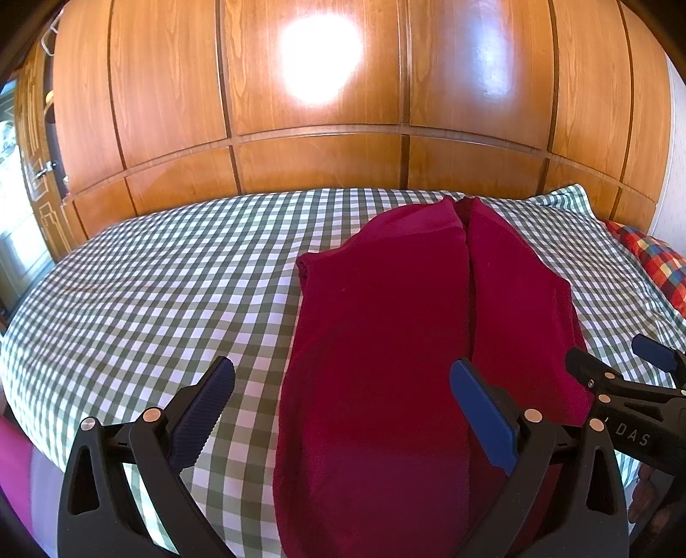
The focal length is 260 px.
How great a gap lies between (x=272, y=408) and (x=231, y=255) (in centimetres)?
24.2

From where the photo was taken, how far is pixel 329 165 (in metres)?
0.493

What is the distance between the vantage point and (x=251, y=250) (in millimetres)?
363

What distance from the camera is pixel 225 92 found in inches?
15.68

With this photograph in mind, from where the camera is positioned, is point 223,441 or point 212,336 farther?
point 212,336

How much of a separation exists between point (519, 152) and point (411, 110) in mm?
268

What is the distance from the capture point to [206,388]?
3.08 inches

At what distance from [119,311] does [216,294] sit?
0.532 ft

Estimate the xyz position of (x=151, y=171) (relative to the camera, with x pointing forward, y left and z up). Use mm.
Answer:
(502, 476, 278)

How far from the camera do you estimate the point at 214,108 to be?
425mm

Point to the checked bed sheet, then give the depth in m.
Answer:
[150, 292], 0.301 m

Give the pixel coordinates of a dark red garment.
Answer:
[386,326]

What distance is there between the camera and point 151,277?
32.9 centimetres

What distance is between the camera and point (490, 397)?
2.92 inches

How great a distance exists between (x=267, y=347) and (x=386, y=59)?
1.645ft

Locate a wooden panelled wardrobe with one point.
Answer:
(343, 107)

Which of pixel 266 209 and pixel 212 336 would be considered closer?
pixel 212 336

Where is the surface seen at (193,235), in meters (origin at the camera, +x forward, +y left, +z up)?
(0.413, 0.259, 0.080)

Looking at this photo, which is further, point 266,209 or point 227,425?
point 266,209

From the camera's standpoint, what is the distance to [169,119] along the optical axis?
0.430 m
